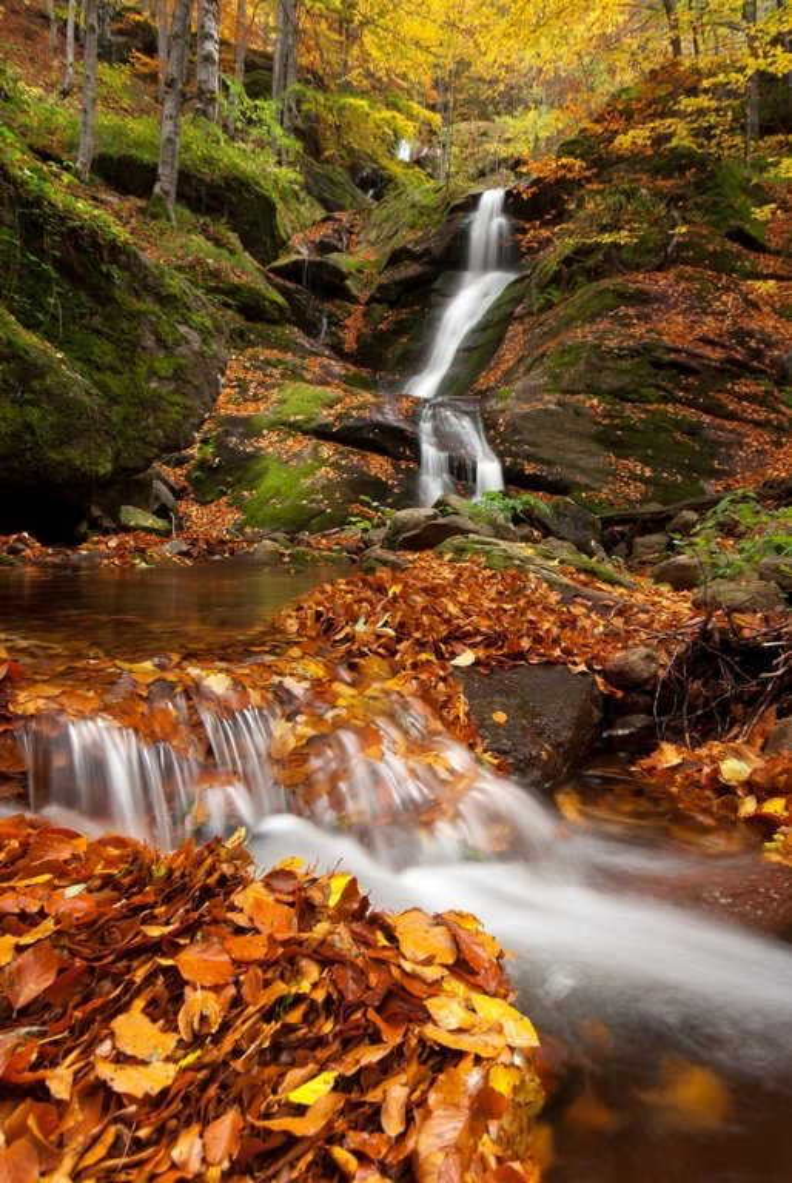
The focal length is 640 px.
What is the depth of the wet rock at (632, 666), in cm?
418.4
